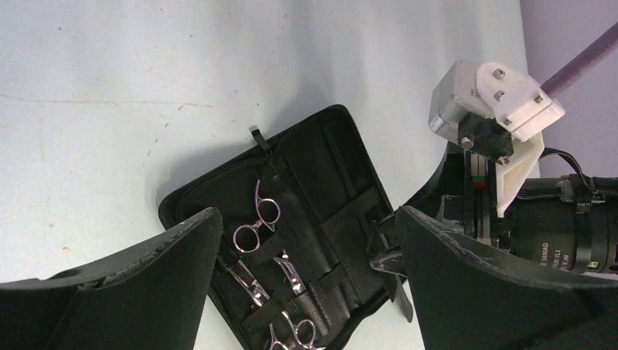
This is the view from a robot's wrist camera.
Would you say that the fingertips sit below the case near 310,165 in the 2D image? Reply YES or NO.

YES

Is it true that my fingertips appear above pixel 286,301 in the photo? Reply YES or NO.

YES

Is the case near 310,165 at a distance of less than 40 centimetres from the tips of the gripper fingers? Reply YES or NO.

YES

